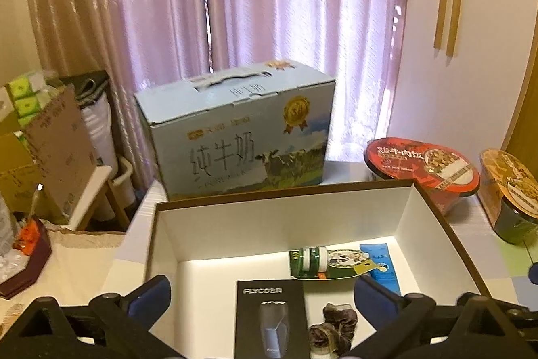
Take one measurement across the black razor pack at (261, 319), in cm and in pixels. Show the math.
Real span ~ 7.6 cm
Edges: (235, 320), (306, 319)
Span in pixels = sqrt((306 - 235)**2 + (320 - 319)**2) = 71 px
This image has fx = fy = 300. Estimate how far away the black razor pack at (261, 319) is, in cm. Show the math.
Distance from the camera = focal length * real span / span in pixels = 300 * 7.6 / 71 = 32.1 cm
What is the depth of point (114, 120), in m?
1.36
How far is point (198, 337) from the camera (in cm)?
33.7
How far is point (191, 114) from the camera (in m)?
0.33
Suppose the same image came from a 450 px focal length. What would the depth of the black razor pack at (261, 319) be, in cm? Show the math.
Distance from the camera = focal length * real span / span in pixels = 450 * 7.6 / 71 = 48.2 cm
